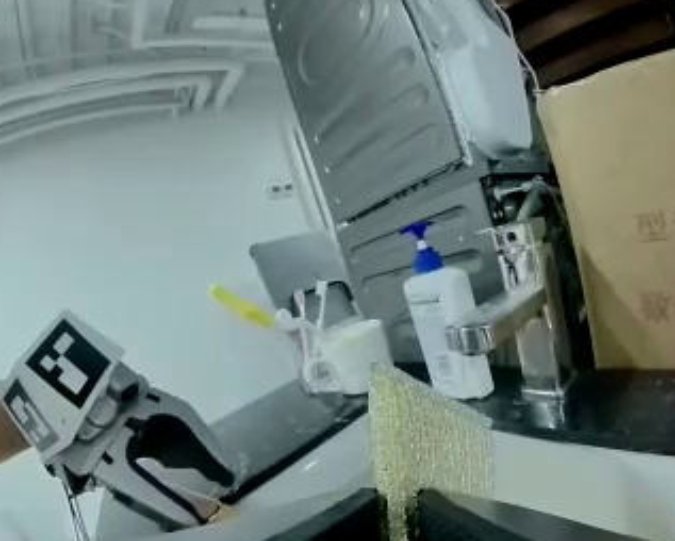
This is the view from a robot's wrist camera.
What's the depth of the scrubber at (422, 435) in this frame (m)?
0.103 m
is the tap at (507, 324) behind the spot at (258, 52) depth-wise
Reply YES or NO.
NO
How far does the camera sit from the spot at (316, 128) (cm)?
92.6 cm
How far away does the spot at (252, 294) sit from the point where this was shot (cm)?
231.8 cm
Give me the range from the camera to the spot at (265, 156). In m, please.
2.576 m
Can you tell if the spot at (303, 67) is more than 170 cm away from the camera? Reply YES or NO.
NO
